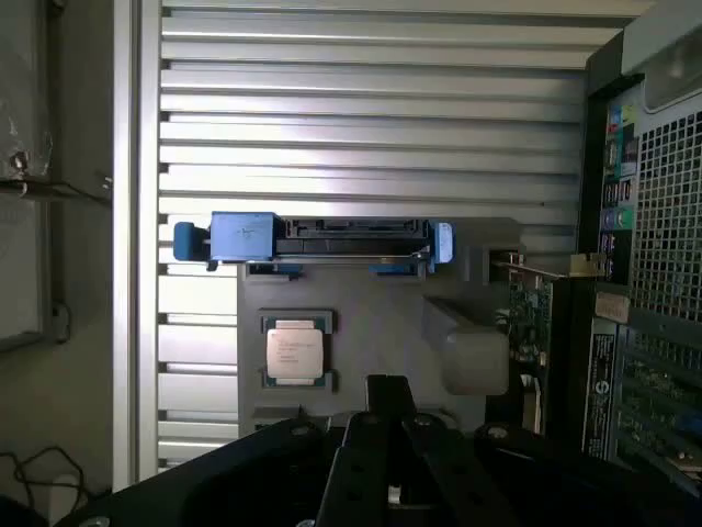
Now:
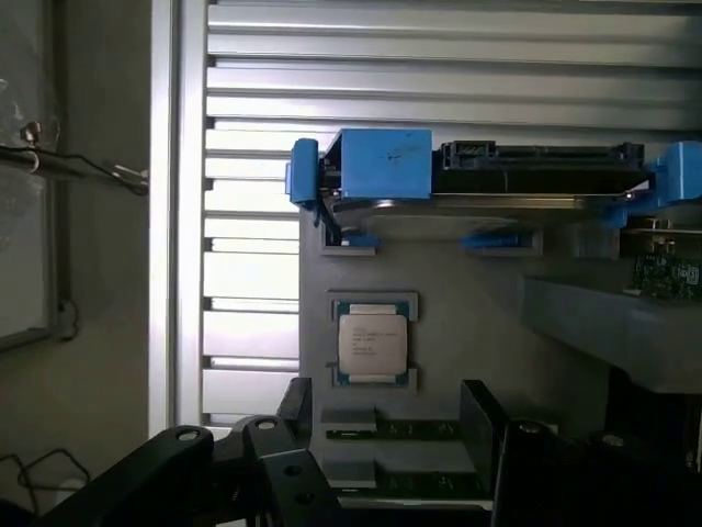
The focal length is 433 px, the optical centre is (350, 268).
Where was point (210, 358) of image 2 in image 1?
[165, 364]
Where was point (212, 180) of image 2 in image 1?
[166, 215]
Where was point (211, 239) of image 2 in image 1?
[165, 265]
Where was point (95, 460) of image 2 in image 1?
[86, 457]
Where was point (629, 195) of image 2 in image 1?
[418, 255]
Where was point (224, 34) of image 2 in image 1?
[174, 94]
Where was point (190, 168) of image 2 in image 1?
[147, 206]
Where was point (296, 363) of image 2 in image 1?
[235, 368]
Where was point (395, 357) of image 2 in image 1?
[313, 363]
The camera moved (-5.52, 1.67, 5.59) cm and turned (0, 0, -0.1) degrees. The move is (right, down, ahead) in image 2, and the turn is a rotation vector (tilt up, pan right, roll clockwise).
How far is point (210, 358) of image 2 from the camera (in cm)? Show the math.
Match in image 1: (165, 364)
Lens distortion: small
Without the rotation = (165, 364) rotated by (0, 0, 0.1) degrees = (165, 364)
Parallax in x = 165 - 210 = -45 px
Pixels from centre = 165 - 350 = -185 px
Depth = (focal length * move right - pixels from centre * move ahead) / parallax = (433 * (-5.52) - (-185) * 5.59) / (-45) = (-2390.16 - (-1034.15)) / (-45) = -1356.01 / (-45) = 30.1 cm
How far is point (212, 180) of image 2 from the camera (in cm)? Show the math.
Match in image 1: (166, 215)
Lens distortion: small
Without the rotation = (166, 215) rotated by (0, 0, 0.1) degrees = (166, 215)
Parallax in x = 166 - 212 = -46 px
Pixels from centre = 166 - 350 = -184 px
Depth = (focal length * move right - pixels from centre * move ahead) / parallax = (433 * (-5.52) - (-184) * 5.59) / (-46) = (-2390.16 - (-1028.56)) / (-46) = -1361.6 / (-46) = 29.6 cm
